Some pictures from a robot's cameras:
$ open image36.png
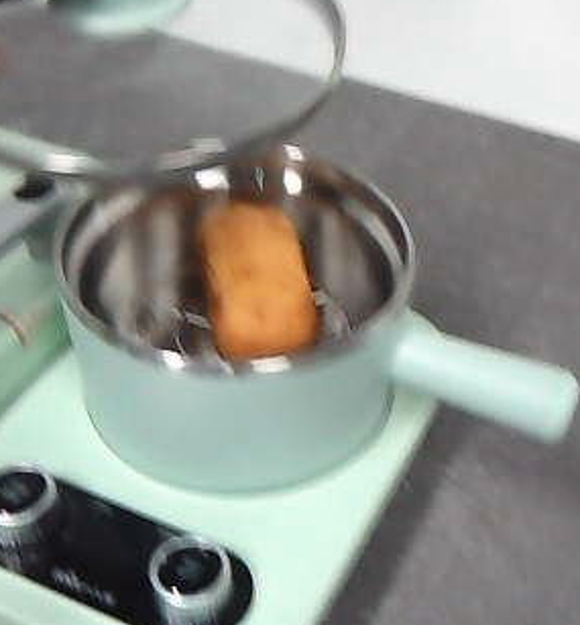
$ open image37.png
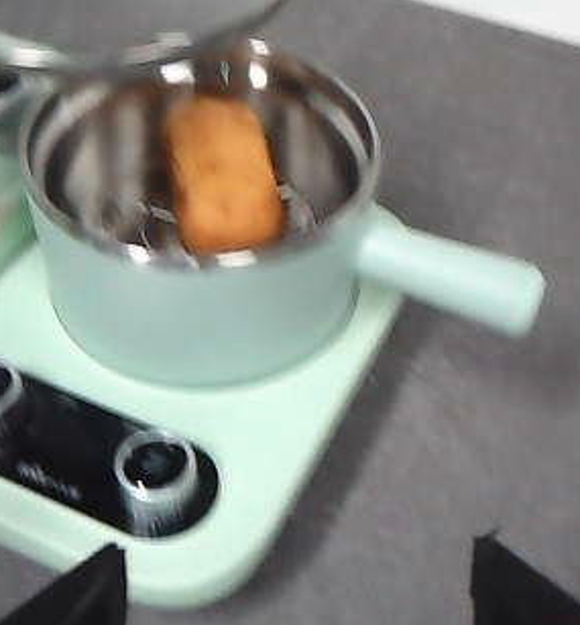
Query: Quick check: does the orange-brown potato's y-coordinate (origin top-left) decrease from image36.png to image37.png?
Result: Yes.
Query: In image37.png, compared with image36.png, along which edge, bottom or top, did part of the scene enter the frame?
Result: Bottom.
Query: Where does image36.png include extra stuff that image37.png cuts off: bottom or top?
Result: Top.
